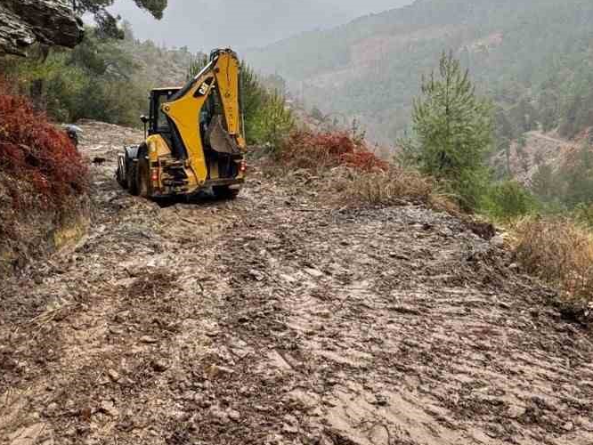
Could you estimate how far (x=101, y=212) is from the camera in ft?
22.0

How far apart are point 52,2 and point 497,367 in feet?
24.5

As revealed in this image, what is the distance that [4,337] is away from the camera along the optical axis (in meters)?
3.49

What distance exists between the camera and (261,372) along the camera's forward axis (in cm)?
342

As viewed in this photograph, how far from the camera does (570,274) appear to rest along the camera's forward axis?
5114 mm

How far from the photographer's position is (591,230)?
7327mm

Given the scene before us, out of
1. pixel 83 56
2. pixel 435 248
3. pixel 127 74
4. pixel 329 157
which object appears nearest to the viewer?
pixel 435 248

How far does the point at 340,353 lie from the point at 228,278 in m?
1.53

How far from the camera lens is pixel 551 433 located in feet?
10.2

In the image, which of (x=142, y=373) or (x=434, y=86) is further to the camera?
(x=434, y=86)

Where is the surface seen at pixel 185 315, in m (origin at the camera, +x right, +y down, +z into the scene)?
(-0.85, 0.61, 4.09)

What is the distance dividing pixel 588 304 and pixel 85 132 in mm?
12848

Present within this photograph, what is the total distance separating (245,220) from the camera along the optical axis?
6.99 meters

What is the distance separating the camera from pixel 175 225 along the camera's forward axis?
21.0 feet

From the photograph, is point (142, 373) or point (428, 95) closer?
point (142, 373)

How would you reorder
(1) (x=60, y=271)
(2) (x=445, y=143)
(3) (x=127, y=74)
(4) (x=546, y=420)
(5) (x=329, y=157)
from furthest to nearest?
(3) (x=127, y=74) > (2) (x=445, y=143) > (5) (x=329, y=157) > (1) (x=60, y=271) > (4) (x=546, y=420)

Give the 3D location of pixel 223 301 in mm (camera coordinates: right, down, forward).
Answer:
(-612, 546, 4415)

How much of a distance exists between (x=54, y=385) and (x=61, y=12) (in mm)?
6366

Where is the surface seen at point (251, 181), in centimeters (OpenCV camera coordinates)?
(-90, -93, 987)

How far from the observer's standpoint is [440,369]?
12.0ft

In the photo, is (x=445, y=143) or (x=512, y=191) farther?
(x=512, y=191)

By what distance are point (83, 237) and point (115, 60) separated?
895 inches

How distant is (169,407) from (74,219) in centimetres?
330
